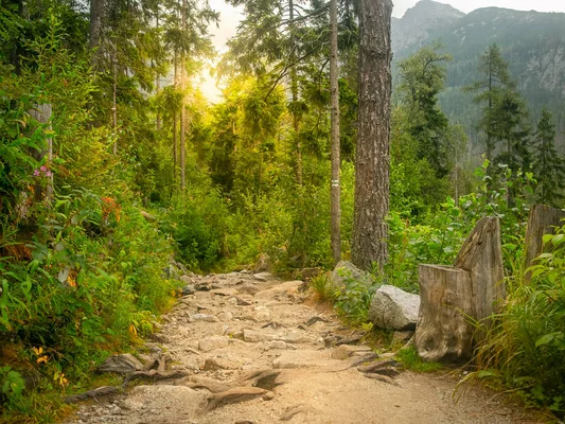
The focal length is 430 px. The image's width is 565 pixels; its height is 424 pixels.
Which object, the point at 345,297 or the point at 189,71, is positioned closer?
the point at 345,297

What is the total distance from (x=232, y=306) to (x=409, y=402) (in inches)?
225

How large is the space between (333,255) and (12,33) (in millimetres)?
7739

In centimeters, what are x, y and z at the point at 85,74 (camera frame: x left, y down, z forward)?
(301, -210, 667)

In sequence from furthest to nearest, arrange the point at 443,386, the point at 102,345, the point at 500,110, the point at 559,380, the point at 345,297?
1. the point at 500,110
2. the point at 345,297
3. the point at 102,345
4. the point at 443,386
5. the point at 559,380

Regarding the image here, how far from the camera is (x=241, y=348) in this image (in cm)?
601

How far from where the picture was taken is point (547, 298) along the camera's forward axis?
3.46 meters

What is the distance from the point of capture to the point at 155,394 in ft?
13.3

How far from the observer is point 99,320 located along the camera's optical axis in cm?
409

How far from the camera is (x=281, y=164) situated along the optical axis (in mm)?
19604

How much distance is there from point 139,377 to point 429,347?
3.04 m

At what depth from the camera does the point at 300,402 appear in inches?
148

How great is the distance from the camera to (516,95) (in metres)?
35.8

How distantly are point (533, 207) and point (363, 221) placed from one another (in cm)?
440

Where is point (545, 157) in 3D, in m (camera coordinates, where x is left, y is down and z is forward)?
(-29.13, -6.05, 46.87)

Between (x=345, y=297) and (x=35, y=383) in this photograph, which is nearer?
(x=35, y=383)

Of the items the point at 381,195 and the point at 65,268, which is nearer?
the point at 65,268

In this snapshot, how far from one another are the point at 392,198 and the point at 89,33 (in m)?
11.4

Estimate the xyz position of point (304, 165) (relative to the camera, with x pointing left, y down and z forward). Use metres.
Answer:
(-0.98, -2.02, 18.87)

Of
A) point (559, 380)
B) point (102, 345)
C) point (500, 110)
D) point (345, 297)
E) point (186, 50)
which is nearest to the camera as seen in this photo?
point (559, 380)

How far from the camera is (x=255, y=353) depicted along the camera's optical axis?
578 centimetres

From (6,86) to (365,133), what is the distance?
5938 mm

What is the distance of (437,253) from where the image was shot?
613 cm
